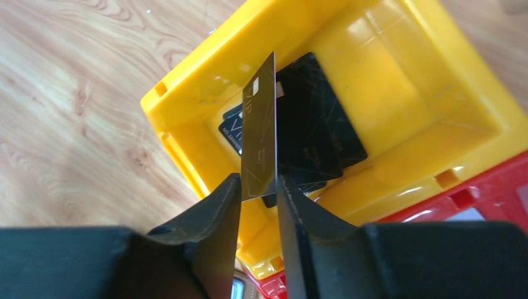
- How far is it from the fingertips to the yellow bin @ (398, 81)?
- approx. 0.118 meters
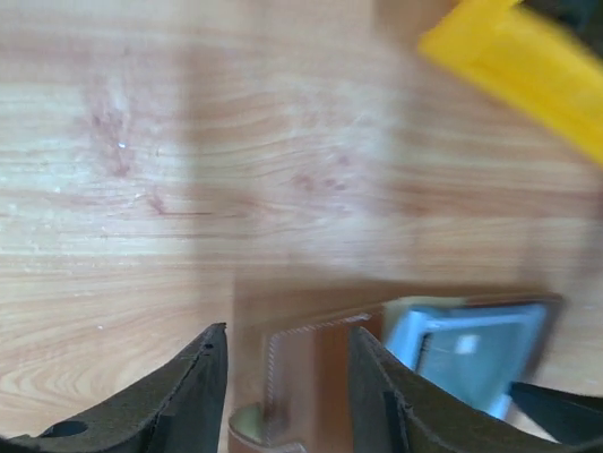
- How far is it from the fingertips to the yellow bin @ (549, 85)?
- approx. 0.118 meters
